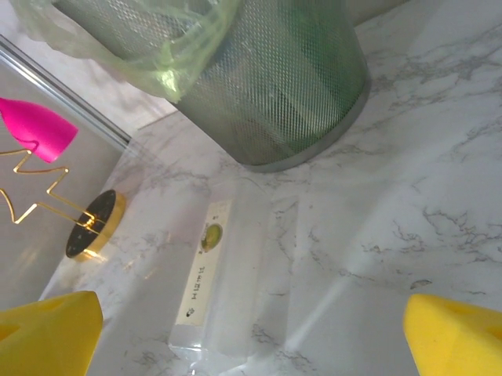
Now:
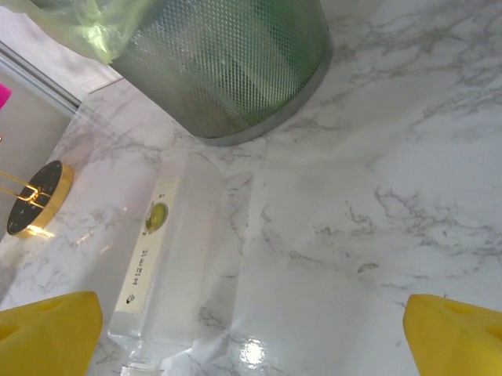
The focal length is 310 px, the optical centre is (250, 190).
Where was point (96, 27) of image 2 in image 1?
[170, 71]
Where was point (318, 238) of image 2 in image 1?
[367, 256]
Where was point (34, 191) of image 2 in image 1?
[90, 217]
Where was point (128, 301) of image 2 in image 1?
[188, 315]
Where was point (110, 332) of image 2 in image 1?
[171, 344]
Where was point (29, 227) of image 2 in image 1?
[85, 251]
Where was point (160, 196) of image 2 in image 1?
[214, 218]
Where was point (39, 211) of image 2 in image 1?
[95, 236]
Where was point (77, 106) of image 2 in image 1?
[127, 142]
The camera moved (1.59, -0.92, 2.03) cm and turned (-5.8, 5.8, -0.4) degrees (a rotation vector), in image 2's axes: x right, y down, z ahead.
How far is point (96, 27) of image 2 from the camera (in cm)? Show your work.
Match in image 1: (170, 71)
Lens distortion: small
With the camera's turn undone = (170, 71) rotated by (5.8, -5.8, 0.4) degrees = (132, 28)
Parallax in x = 132 - 96 = 36 px
Pixels from centre = 132 - 250 = -118 px
Depth = (focal length · move right - pixels from centre · move ahead) / parallax = (310 · 1.59 - (-118) · 2.03) / 36 = (492.9 - (-239.54)) / 36 = 732.44 / 36 = 20.3 cm
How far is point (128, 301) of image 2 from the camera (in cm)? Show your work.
Match in image 1: (188, 315)
Lens distortion: small
With the camera's turn undone = (188, 315) rotated by (5.8, -5.8, 0.4) degrees = (157, 282)
Parallax in x = 157 - 128 = 29 px
Pixels from centre = 157 - 250 = -93 px
Depth = (focal length · move right - pixels from centre · move ahead) / parallax = (310 · 1.59 - (-93) · 2.03) / 29 = (492.9 - (-188.79)) / 29 = 681.69 / 29 = 23.5 cm
